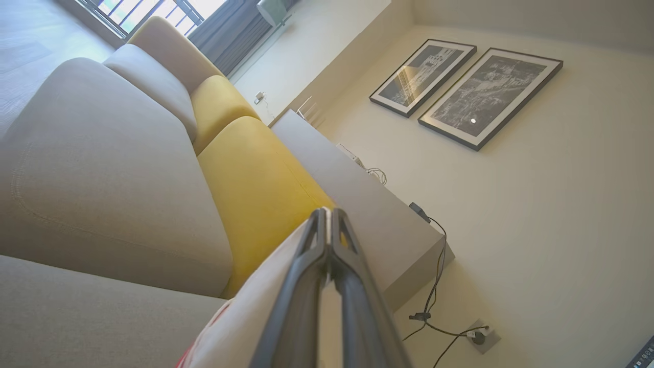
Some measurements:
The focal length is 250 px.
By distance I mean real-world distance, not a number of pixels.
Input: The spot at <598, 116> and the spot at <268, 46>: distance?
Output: 2.986 metres
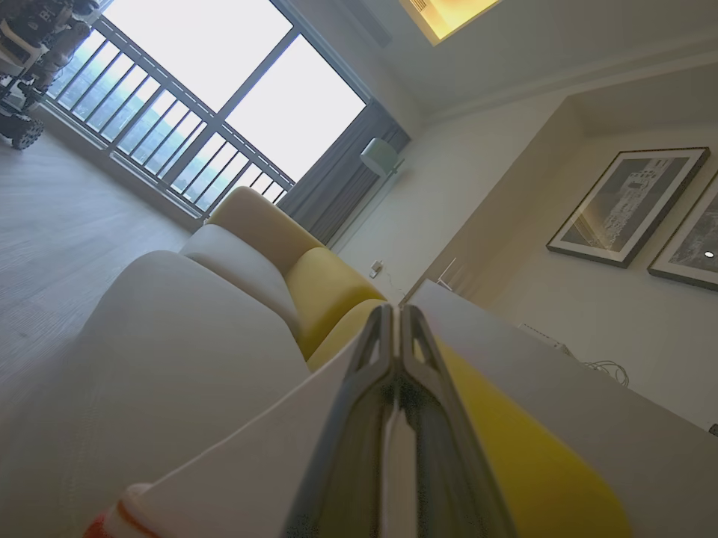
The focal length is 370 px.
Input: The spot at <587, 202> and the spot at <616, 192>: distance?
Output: 0.133 metres
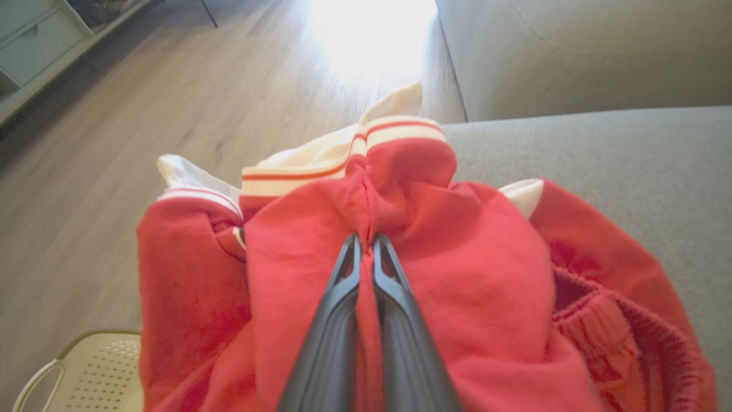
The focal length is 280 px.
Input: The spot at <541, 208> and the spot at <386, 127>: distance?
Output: 0.081 metres
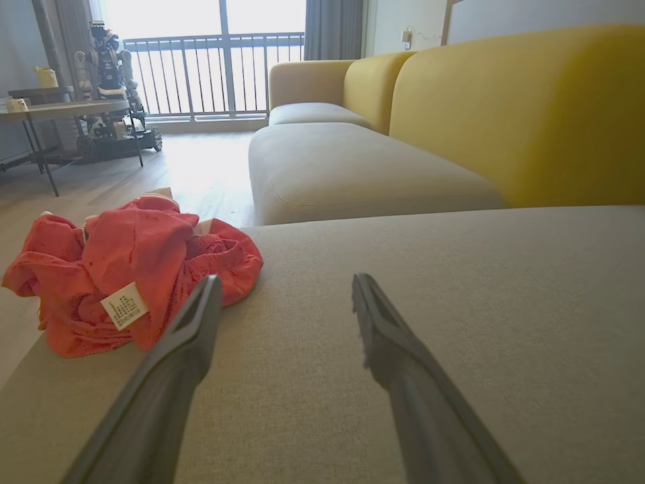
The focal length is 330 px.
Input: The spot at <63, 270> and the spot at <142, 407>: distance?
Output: 0.269 metres
